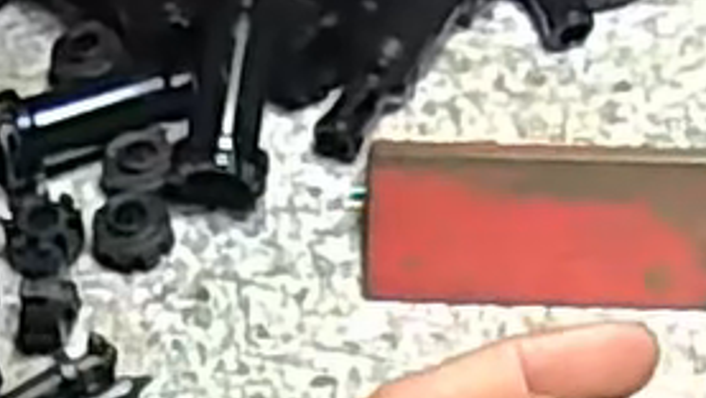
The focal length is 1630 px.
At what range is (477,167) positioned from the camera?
0.387 meters

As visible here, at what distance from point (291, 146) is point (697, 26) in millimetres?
119

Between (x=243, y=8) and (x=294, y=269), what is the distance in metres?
0.068

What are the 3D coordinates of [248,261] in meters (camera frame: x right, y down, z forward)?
(-0.026, 0.015, 0.402)

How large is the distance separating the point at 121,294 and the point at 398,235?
0.069 meters

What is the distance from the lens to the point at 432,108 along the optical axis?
1.420 feet

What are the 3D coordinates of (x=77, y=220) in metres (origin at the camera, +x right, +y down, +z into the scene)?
(-0.068, 0.005, 0.400)

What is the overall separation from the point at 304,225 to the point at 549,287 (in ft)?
0.210

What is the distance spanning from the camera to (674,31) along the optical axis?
451 millimetres

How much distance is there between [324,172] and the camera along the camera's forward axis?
419 mm

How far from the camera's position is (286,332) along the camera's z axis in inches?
15.29

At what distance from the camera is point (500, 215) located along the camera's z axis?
388mm

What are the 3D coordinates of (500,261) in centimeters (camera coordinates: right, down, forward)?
(3.5, 1.5, 38.9)

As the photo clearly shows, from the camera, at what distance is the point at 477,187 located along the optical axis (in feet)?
1.271

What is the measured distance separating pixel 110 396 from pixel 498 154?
0.352 feet

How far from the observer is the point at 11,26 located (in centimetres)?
45.3

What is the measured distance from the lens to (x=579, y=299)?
39.0cm

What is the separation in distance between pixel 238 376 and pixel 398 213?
2.15 inches
